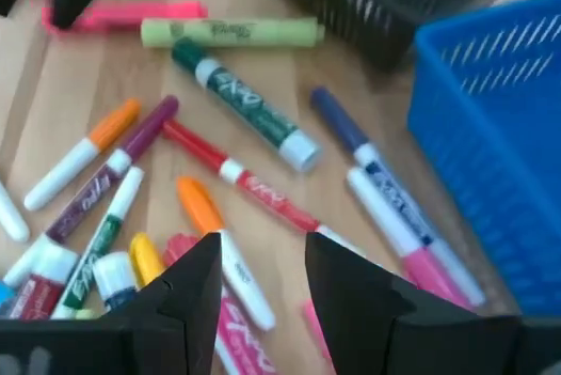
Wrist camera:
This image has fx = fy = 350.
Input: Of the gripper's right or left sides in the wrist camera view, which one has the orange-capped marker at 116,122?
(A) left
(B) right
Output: (A) left
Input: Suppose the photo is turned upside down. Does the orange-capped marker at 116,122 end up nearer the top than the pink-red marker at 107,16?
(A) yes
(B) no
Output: (A) yes
